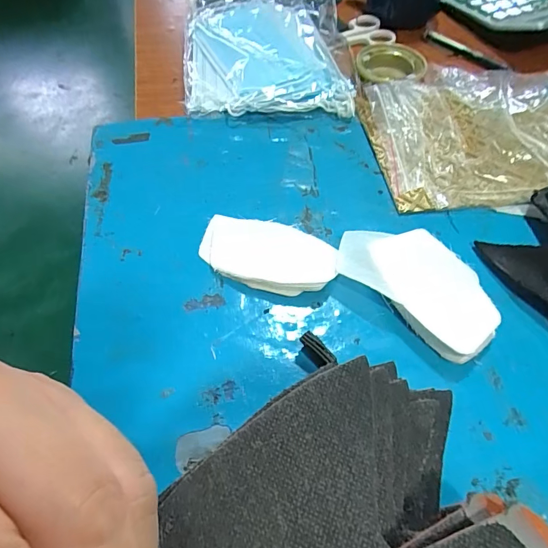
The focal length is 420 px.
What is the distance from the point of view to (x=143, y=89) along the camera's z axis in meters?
0.454

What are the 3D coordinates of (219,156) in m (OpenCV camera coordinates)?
(-0.051, -0.108, 0.376)

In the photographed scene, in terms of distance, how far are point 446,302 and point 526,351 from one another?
2.43 inches

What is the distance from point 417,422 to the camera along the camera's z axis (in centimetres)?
16.8

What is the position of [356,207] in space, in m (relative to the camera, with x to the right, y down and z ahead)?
(0.067, -0.055, 0.350)

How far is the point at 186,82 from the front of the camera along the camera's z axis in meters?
0.425

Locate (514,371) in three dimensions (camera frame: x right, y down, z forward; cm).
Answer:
(15.4, 6.2, 27.8)

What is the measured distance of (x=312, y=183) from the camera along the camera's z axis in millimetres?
364

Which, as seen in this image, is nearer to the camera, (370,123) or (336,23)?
(370,123)

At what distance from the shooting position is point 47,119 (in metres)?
1.700

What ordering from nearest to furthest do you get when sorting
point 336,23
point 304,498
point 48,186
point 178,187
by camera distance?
point 304,498
point 178,187
point 336,23
point 48,186

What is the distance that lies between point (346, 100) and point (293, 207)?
13.8cm

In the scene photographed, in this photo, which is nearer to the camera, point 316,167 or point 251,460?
point 251,460

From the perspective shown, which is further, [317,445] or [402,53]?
[402,53]

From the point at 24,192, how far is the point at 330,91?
4.983ft

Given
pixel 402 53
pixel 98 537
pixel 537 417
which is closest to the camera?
pixel 98 537

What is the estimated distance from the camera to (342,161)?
38.3 centimetres

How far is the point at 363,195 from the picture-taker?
358 millimetres

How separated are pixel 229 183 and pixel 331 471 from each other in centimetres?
27.2

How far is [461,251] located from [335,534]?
261 millimetres

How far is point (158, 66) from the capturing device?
46.3cm

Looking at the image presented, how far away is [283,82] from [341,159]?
0.098 m

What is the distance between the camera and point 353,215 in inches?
13.63
